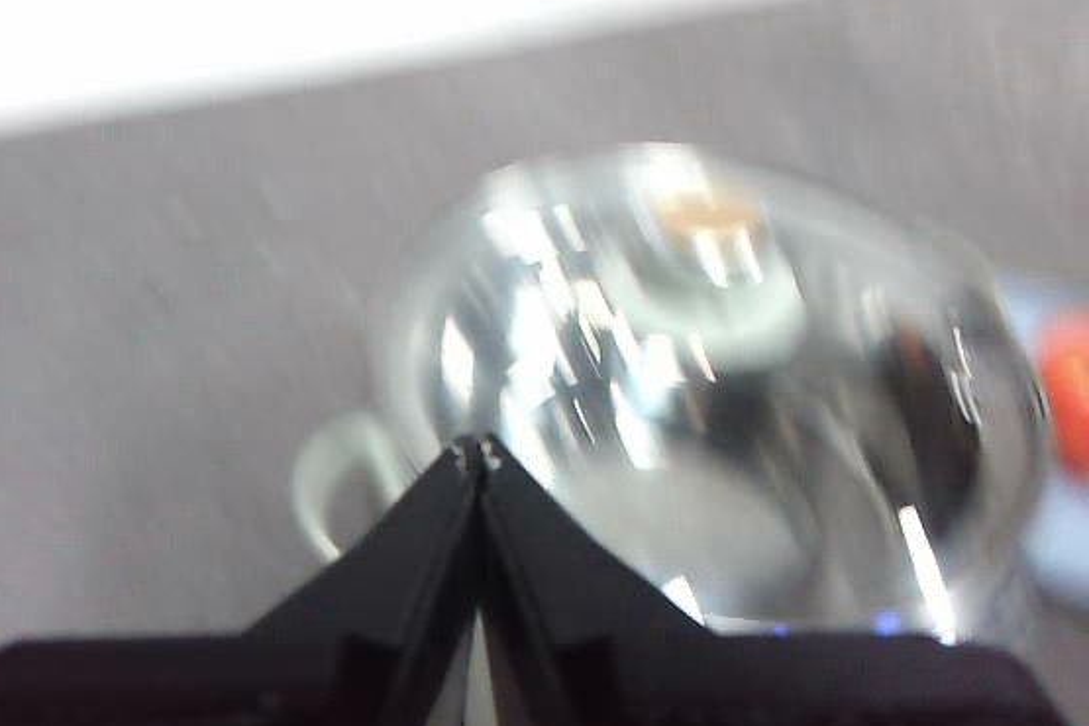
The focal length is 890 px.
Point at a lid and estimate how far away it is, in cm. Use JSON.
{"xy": [846, 434], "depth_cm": 40.1}
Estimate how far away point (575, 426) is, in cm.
44.8
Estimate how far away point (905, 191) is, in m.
0.66
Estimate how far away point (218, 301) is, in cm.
58.2
